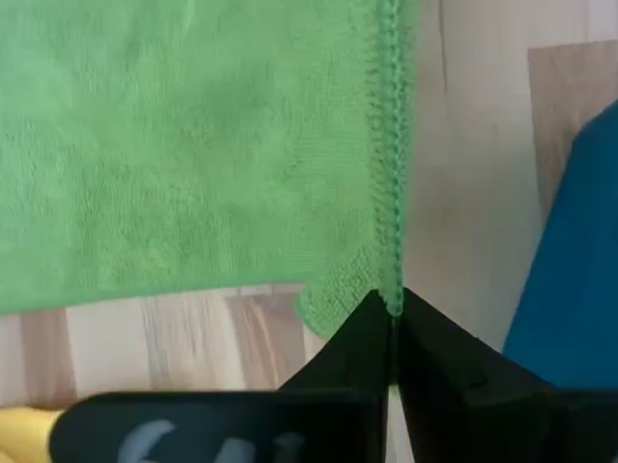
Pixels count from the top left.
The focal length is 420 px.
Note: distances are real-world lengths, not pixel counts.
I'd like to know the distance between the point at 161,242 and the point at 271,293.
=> 6.4 centimeters.
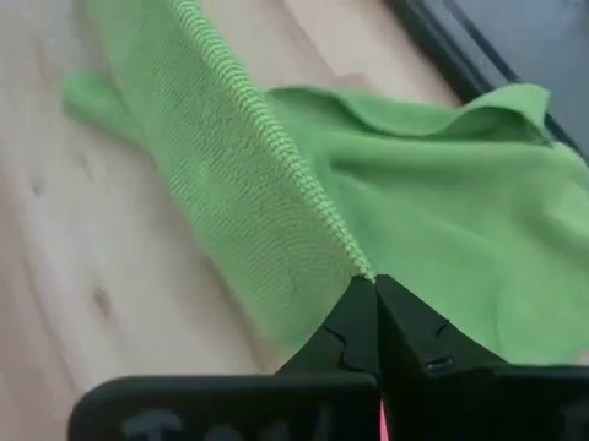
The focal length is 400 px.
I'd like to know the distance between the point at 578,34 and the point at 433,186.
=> 241.7 centimeters.
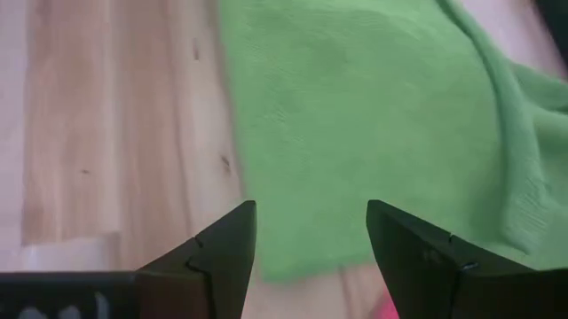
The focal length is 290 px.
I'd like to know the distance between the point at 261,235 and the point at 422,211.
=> 10.1 centimeters.
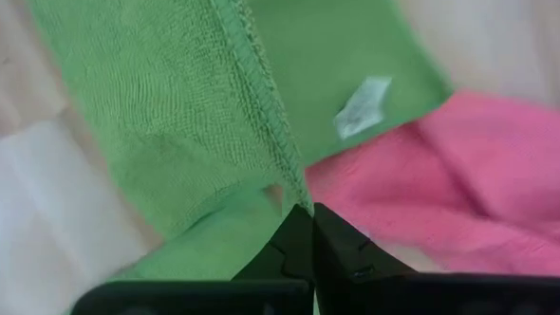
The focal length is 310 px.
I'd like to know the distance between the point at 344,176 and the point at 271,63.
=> 7.0 centimeters.
